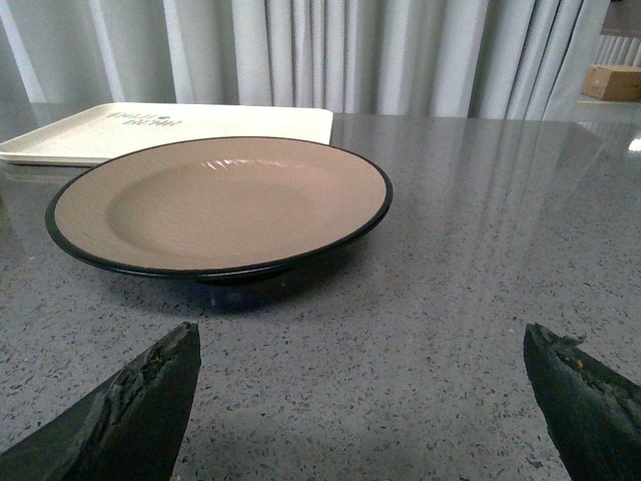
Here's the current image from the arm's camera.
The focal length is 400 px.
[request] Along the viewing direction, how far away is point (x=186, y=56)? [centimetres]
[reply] 64.7 centimetres
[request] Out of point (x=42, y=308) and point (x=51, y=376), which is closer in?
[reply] point (x=51, y=376)
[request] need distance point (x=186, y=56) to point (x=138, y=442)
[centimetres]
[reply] 69.4 centimetres
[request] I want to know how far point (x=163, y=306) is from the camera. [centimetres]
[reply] 23.7 centimetres
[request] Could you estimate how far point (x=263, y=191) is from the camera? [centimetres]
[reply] 33.5 centimetres
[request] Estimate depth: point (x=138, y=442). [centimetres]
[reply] 7.4 centimetres
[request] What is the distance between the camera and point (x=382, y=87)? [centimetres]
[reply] 69.5 centimetres
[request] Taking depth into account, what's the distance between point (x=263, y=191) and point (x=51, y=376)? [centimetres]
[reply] 19.8 centimetres
